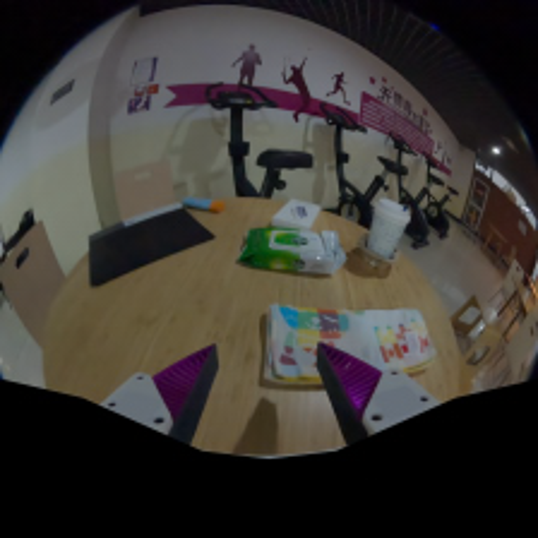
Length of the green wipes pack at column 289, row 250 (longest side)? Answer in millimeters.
Roughly 210 millimeters.
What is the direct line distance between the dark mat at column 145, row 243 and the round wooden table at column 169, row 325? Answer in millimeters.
It comes to 256 millimeters.
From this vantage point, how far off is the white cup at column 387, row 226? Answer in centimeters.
The camera is 39.7 centimeters from the white cup at column 387, row 226.
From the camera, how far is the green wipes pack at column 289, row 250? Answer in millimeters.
Its depth is about 411 millimeters.
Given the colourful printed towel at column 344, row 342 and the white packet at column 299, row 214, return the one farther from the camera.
It would be the white packet.
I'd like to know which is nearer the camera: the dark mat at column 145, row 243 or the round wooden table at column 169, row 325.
It looks like the round wooden table is nearer.
